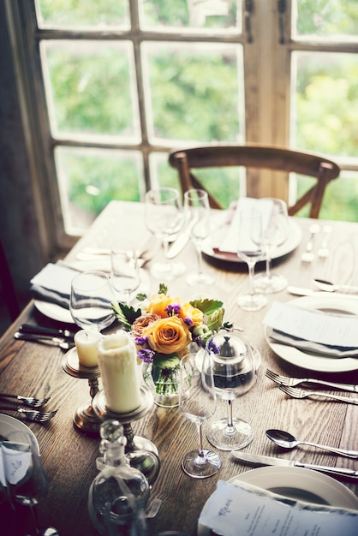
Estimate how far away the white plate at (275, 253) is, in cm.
180.0
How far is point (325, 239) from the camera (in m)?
1.792
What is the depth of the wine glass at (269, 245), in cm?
163.2
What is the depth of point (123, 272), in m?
1.458
